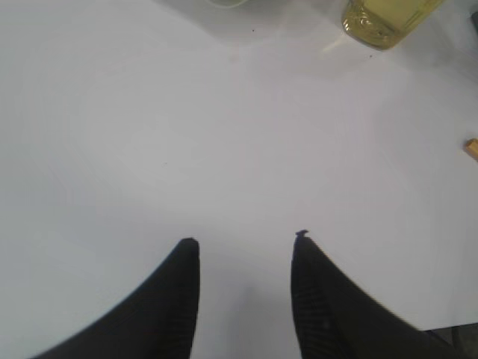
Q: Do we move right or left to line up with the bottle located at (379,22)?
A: Confirmed: right.
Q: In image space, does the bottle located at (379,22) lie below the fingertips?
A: Nope.
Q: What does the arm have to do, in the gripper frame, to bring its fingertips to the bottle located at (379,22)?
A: It's 4.8in right, 2.9in up and 10.2in forward in the gripper's frame.
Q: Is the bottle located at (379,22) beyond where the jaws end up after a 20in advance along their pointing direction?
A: nope
